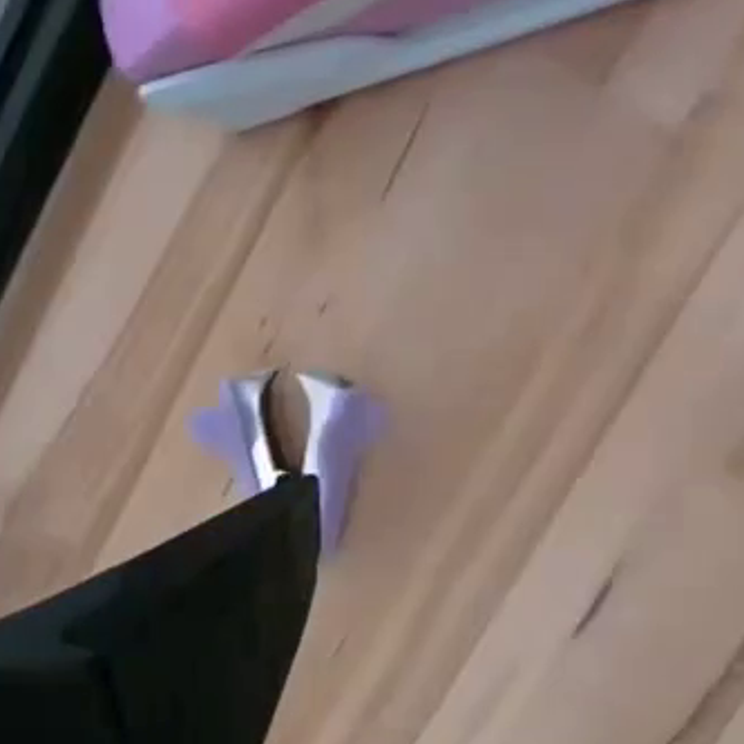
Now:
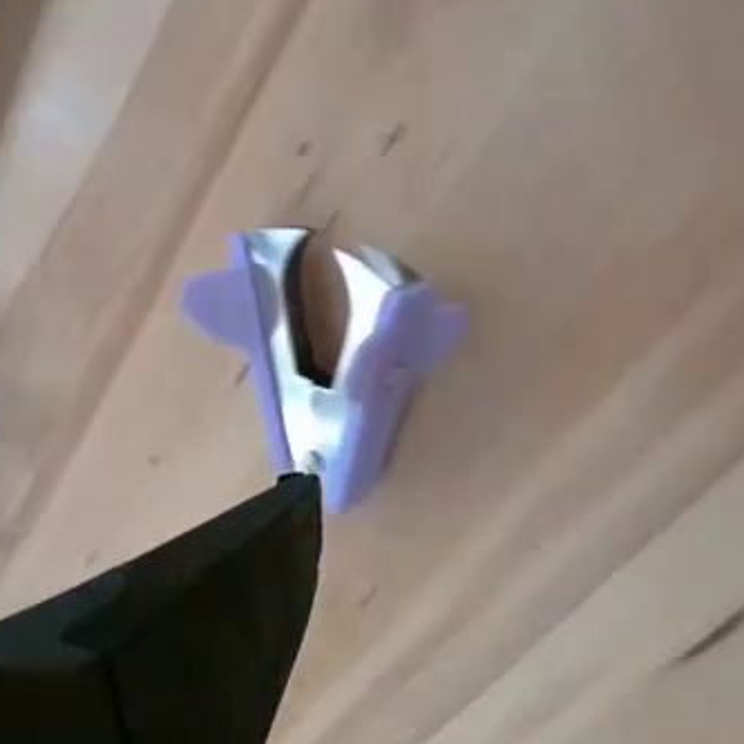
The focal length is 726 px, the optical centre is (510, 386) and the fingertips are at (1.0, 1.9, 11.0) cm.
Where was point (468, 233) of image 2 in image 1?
[383, 356]
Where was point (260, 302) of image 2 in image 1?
[243, 424]
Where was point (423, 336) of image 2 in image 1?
[362, 422]
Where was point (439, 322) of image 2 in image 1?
[372, 412]
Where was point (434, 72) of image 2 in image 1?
[353, 262]
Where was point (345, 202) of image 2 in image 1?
[295, 352]
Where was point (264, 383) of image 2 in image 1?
[249, 479]
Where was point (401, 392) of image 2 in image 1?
[350, 466]
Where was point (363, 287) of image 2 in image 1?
[318, 393]
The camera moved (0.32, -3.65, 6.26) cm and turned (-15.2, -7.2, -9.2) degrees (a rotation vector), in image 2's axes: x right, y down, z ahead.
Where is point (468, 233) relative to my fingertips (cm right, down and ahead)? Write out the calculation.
Same point in image 1: (383, 356)
Lens distortion: small
Corrected for the turn = (383, 356) rotated by (15.2, 7.2, 9.2) degrees = (494, 145)
Shift in y = 145 - 233 = -88 px
Pixels from centre = 145 - 386 = -241 px
Depth = (focal length × move down - pixels from centre × move ahead) / shift = (726 × (-3.65) - (-241) × 6.26) / (-88) = (-2649.9 - (-1508.66)) / (-88) = -1141.24 / (-88) = 13.0 cm
Right of the camera = (x - centre x) × depth / focal length = (468 - 510) × 13.0 / 726 = -0.8 cm
Down from the camera = (y - centre y) × depth / focal length = (233 - 386) × 13.0 / 726 = -2.7 cm
From the fingertips = (right, down, depth) - fingertips = (-0.8, -2.7, 13.0) - (1.0, 1.9, 11.0) = (-1.8, -4.6, 2.0) cm
Would closing now pinch that exact spot? no
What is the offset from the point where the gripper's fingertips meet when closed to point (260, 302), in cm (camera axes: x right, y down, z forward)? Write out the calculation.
Same point in image 1: (243, 424)
Lens distortion: small
Corrected for the turn = (243, 424) rotated by (15.2, 7.2, 9.2) degrees = (349, 196)
Shift in y = 196 - 302 = -106 px
Pixels from centre = 196 - 386 = -190 px
Depth = (focal length × move down - pixels from centre × move ahead) / shift = (726 × (-3.65) - (-190) × 6.26) / (-106) = (-2649.9 - (-1189.4)) / (-106) = -1460.5 / (-106) = 13.8 cm
Right of the camera = (x - centre x) × depth / focal length = (260 - 510) × 13.8 / 726 = -4.8 cm
Down from the camera = (y - centre y) × depth / focal length = (302 - 386) × 13.8 / 726 = -1.6 cm
From the fingertips = (right, down, depth) - fingertips = (-4.8, -1.6, 13.8) - (1.0, 1.9, 11.0) = (-5.8, -3.5, 2.8) cm
Would closing now pinch that exact spot? no
